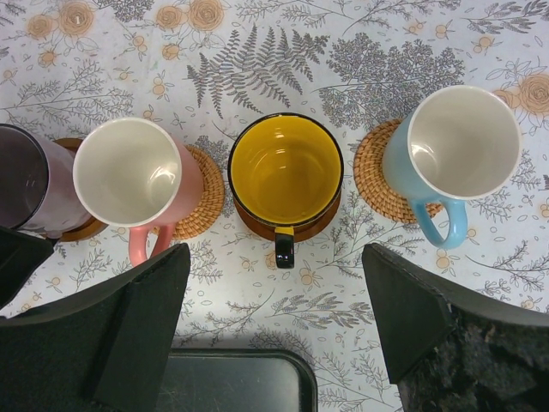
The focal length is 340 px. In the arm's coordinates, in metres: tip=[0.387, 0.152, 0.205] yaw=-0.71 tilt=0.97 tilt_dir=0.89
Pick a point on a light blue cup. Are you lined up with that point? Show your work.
Light blue cup: pixel (452, 154)
Where the gripper would land, going straight down: (284, 247)
Offset right in the image ≈ 0.152 m
Offset up in the image ≈ 0.084 m
Image right, in the arm's axes = (cos(yaw), sin(yaw)) = (cos(-0.71), sin(-0.71)) = (0.758, -0.652)
Image up, in the arm's axes = (-sin(yaw), cos(yaw)) = (0.652, 0.758)
Move = offset right × image right + offset up × image up = 0.152 × (0.758, -0.652) + 0.084 × (0.652, 0.758) = (0.170, -0.035) m
Target = tip + move = (0.387, 0.152) + (0.170, -0.035) = (0.557, 0.117) m
Length of the move = √(0.170² + (-0.035)²) = 0.174 m
Lined up (within 0.02 m)? 0.174 ≥ 0.02, so no
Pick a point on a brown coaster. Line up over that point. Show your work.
Brown coaster: pixel (378, 195)
Where the gripper would land, going straight down: (284, 247)
Offset right in the image ≈ 0.092 m
Offset up in the image ≈ 0.050 m
Image right, in the arm's axes = (cos(yaw), sin(yaw)) = (cos(-0.71), sin(-0.71)) = (0.758, -0.652)
Image up, in the arm's axes = (-sin(yaw), cos(yaw)) = (0.652, 0.758)
Move = offset right × image right + offset up × image up = 0.092 × (0.758, -0.652) + 0.050 × (0.652, 0.758) = (0.102, -0.022) m
Target = tip + move = (0.387, 0.152) + (0.102, -0.022) = (0.489, 0.130) m
Length of the move = √(0.102² + (-0.022)²) = 0.104 m
Lined up already (within 0.02 m)? 0.104 ≥ 0.02, so no
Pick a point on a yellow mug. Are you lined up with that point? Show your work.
Yellow mug: pixel (285, 169)
Where the gripper would land, going straight down: (284, 247)
Offset right in the image ≈ -0.001 m
Offset up in the image ≈ 0.077 m
Image right, in the arm's axes = (cos(yaw), sin(yaw)) = (cos(-0.71), sin(-0.71)) = (0.758, -0.652)
Image up, in the arm's axes = (-sin(yaw), cos(yaw)) = (0.652, 0.758)
Move = offset right × image right + offset up × image up = -0.001 × (0.758, -0.652) + 0.077 × (0.652, 0.758) = (0.049, 0.059) m
Target = tip + move = (0.387, 0.152) + (0.049, 0.059) = (0.436, 0.211) m
Length of the move = √(0.049² + 0.059²) = 0.077 m
Lined up (within 0.02 m)? 0.077 ≥ 0.02, so no
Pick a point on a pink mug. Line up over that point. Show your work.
Pink mug: pixel (135, 176)
Where the gripper would land, going straight down: (284, 247)
Offset right in the image ≈ -0.143 m
Offset up in the image ≈ 0.066 m
Image right, in the arm's axes = (cos(yaw), sin(yaw)) = (cos(-0.71), sin(-0.71)) = (0.758, -0.652)
Image up, in the arm's axes = (-sin(yaw), cos(yaw)) = (0.652, 0.758)
Move = offset right × image right + offset up × image up = -0.143 × (0.758, -0.652) + 0.066 × (0.652, 0.758) = (-0.065, 0.143) m
Target = tip + move = (0.387, 0.152) + (-0.065, 0.143) = (0.322, 0.295) m
Length of the move = √((-0.065)² + 0.143²) = 0.157 m
Lined up already (within 0.02 m)? 0.157 ≥ 0.02, so no
